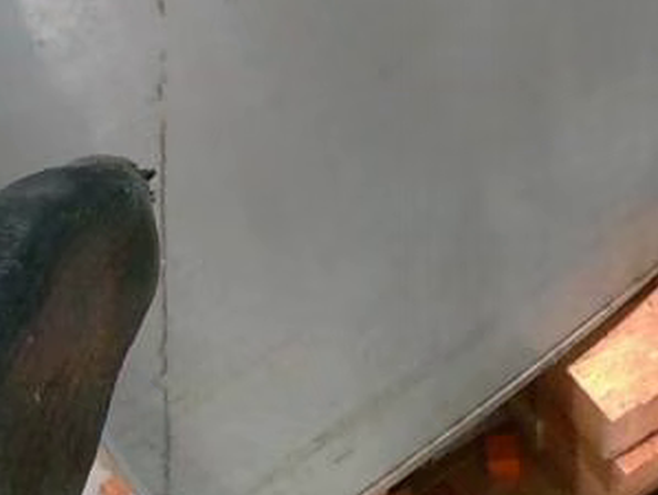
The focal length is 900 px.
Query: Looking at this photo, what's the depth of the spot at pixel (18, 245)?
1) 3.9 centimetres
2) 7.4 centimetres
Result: 2) 7.4 centimetres
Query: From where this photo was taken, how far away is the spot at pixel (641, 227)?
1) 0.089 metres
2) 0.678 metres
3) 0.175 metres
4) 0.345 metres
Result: 2) 0.678 metres
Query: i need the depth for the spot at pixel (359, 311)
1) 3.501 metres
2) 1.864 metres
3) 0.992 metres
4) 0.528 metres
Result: 4) 0.528 metres
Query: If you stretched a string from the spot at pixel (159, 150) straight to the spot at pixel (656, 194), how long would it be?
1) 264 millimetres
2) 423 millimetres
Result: 2) 423 millimetres
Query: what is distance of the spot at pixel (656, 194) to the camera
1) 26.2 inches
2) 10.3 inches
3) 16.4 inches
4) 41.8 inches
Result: 1) 26.2 inches
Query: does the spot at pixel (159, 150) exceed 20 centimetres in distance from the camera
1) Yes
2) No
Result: 1) Yes
